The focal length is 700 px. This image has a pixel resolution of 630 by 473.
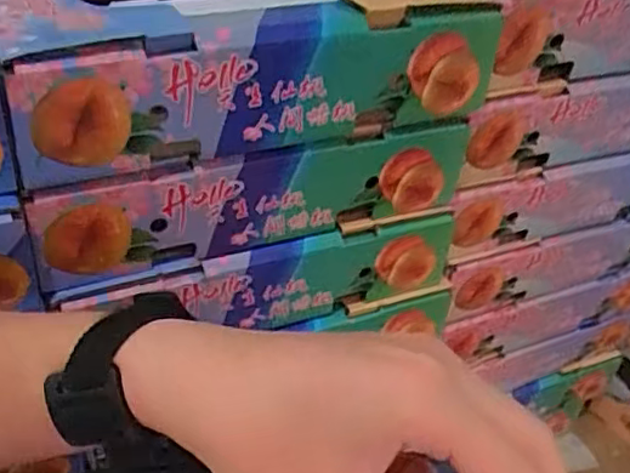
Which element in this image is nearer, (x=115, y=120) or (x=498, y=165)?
(x=115, y=120)

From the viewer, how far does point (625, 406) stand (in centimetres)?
120.8

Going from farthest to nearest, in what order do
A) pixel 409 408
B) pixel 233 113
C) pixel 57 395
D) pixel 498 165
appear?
pixel 498 165 > pixel 233 113 > pixel 57 395 > pixel 409 408

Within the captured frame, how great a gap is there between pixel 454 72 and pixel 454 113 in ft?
0.14

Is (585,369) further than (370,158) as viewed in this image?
Yes

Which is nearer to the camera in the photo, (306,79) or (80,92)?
(80,92)

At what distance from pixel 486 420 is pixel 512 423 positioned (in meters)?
0.01

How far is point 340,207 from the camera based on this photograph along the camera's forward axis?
638 millimetres

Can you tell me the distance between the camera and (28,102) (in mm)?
458

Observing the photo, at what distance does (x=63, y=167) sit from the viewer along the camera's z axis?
49.0cm

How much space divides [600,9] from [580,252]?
1.020ft

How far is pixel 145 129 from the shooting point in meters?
0.50

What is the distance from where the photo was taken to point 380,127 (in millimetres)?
613

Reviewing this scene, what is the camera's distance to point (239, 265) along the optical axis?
61.3cm

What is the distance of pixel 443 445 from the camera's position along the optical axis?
9.17 inches

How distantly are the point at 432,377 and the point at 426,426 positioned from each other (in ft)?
0.05

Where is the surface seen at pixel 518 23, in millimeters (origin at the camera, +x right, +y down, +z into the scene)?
(188, -197, 681)

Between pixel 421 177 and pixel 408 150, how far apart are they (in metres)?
0.03

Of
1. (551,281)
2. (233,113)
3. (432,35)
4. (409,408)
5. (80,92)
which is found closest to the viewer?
(409,408)

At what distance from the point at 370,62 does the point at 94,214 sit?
248mm

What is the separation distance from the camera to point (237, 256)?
60.8 cm

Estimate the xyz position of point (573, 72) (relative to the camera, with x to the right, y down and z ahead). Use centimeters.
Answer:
(26.3, -16.7, 75.2)

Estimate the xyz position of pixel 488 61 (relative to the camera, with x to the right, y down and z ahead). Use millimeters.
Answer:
(148, -150, 629)
